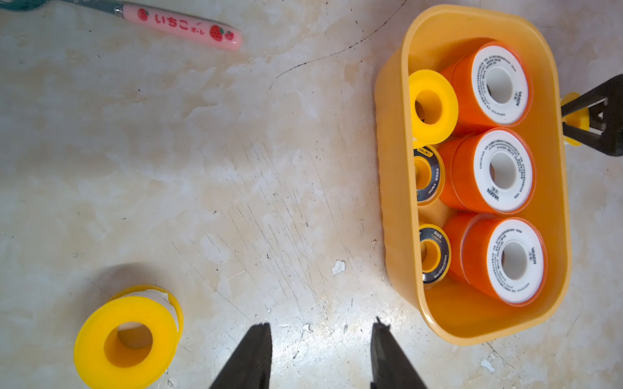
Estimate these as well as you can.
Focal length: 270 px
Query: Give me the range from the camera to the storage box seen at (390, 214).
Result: ~22.9cm
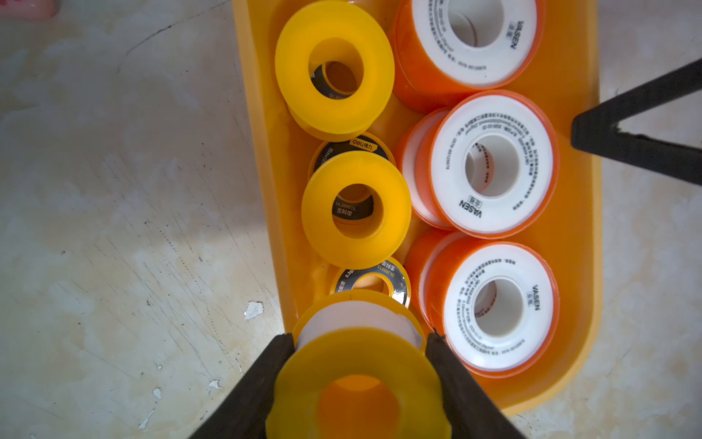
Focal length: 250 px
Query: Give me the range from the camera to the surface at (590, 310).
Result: ~13.1cm
